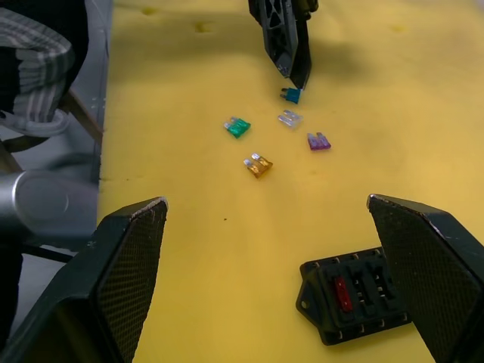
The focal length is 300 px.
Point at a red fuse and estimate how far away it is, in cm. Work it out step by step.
Position in the image: (342, 293)
Opposite edges: (337, 277), (348, 312)
Apparent size = sqrt((348 - 337)^2 + (312 - 277)^2) = 37 px
Real size: about 2.0 cm
Distance = focal length * real size / apparent size = 300 * 2.0 / 37 = 16.2 cm
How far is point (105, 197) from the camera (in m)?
0.216
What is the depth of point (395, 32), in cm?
38.7
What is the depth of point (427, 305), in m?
0.073
